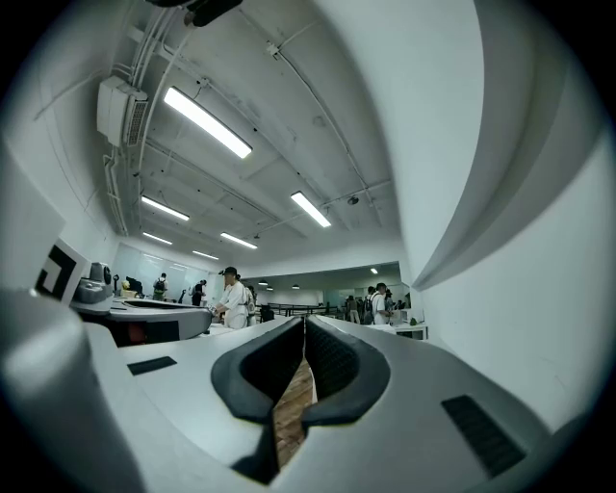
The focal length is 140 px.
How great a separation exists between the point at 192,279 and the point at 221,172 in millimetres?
5299

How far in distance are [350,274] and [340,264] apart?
225.9cm

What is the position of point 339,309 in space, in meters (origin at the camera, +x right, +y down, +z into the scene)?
(1.377, 2.693, 5.681)

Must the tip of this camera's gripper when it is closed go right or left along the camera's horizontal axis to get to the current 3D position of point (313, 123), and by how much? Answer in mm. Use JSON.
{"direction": "right", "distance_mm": 103}

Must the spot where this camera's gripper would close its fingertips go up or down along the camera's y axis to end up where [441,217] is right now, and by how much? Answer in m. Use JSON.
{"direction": "up", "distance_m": 0.184}

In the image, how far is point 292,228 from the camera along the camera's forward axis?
4438mm

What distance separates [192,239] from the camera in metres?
5.661

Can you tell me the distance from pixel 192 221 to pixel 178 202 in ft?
3.986

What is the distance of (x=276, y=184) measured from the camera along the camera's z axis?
9.173ft

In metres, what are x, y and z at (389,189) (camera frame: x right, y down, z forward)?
(1.492, -0.997, 2.317)

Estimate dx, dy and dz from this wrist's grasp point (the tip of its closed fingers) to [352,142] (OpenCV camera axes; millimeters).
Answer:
(635, -1423, 1574)

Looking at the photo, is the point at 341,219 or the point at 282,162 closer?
the point at 282,162

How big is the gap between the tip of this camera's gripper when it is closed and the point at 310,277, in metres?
6.261

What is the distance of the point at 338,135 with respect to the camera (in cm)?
146.9

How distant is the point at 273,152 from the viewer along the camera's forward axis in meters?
2.093

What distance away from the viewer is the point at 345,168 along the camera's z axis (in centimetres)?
227.6

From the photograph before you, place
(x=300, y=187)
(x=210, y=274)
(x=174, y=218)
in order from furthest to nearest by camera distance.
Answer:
(x=210, y=274), (x=174, y=218), (x=300, y=187)

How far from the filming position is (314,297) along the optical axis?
5932 millimetres

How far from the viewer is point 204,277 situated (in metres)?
5.728

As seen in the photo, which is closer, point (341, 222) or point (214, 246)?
point (341, 222)

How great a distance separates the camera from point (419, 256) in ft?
4.407

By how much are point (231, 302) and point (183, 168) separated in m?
2.957

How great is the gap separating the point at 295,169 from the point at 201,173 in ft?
6.104

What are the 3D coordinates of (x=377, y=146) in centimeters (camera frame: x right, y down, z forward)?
(98.7, -134.9, 166.8)

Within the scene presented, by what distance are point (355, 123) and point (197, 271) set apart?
7.323m

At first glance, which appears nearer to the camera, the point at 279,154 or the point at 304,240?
the point at 279,154

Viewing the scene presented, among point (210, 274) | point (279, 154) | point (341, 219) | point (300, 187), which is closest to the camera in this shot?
point (279, 154)
